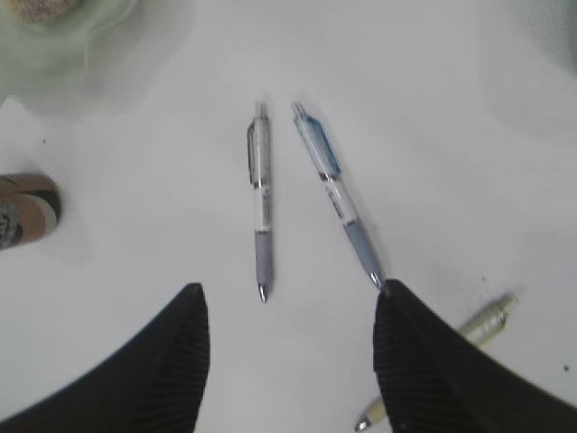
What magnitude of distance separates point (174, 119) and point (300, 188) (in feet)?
0.358

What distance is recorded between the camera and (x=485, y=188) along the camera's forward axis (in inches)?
11.58

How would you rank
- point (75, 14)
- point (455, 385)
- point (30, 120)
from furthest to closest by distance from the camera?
point (30, 120) → point (75, 14) → point (455, 385)

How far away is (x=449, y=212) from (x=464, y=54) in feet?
0.332

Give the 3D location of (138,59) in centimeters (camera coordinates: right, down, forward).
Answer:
(-11.3, -11.8, 33.9)

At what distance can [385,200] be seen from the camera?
1.018 feet

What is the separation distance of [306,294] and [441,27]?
203 mm

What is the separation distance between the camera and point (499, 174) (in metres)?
0.290

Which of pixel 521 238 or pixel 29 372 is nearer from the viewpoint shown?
pixel 521 238

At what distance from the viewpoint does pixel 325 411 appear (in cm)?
34.8

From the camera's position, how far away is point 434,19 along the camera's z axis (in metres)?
0.284

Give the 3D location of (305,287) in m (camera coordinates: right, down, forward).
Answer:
(0.012, 0.052, 0.335)

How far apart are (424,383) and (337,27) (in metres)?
0.267

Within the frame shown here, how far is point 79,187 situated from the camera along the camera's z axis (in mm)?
370

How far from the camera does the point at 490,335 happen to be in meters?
0.302

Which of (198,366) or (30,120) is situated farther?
(30,120)

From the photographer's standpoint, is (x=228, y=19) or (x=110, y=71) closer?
(x=228, y=19)

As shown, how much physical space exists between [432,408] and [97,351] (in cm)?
37.2

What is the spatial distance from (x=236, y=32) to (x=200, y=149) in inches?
3.43

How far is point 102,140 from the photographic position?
35.8 centimetres

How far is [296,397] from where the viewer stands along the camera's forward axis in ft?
1.155

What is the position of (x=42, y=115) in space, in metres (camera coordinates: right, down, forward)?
(-0.199, -0.082, 0.369)

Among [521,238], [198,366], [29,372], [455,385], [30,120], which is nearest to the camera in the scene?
[455,385]
